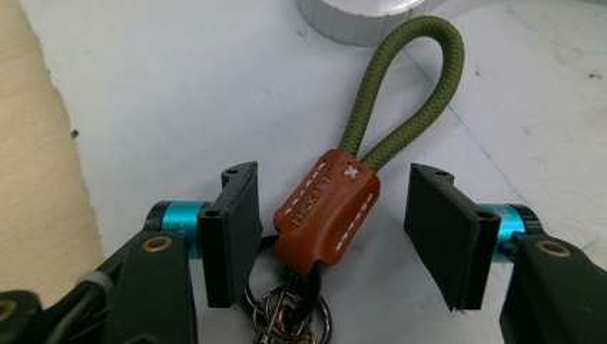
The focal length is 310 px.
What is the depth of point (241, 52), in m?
0.129
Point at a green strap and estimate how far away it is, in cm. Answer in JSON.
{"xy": [433, 27], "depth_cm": 11.4}
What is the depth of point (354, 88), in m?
0.124
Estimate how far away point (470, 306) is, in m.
0.069
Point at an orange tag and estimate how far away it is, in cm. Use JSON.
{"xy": [319, 218], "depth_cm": 9.5}
